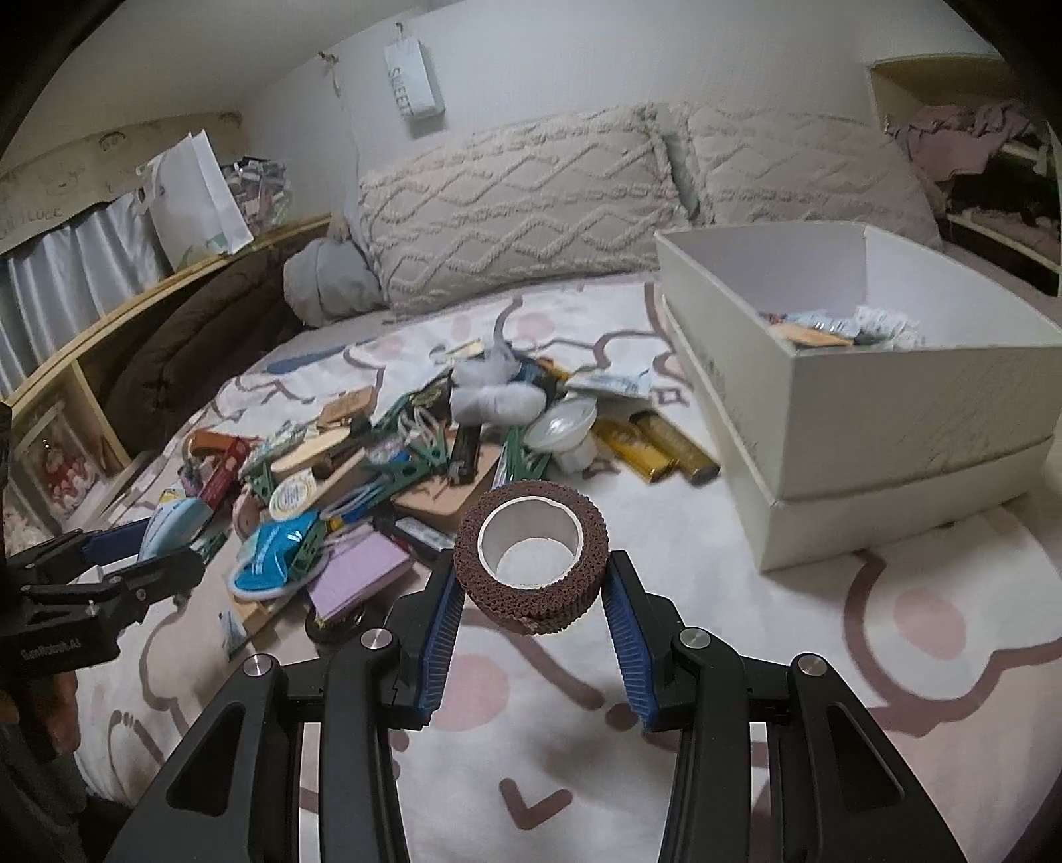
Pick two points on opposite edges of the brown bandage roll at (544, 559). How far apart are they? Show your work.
True size ≈ 4.1 cm
Edge pixels: (456, 537), (603, 574)
Apparent size = √((603 - 456)² + (574 - 537)²) = 152 px
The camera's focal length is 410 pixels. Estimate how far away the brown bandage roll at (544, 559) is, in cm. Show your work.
Depth = focal length × true size / apparent size = 410 × 4.1 / 152 = 11.1 cm
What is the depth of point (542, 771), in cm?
12.6
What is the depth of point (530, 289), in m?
0.75
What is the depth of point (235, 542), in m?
0.30
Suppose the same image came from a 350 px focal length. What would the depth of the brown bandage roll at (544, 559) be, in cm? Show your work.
Depth = focal length × true size / apparent size = 350 × 4.1 / 152 = 9.4 cm
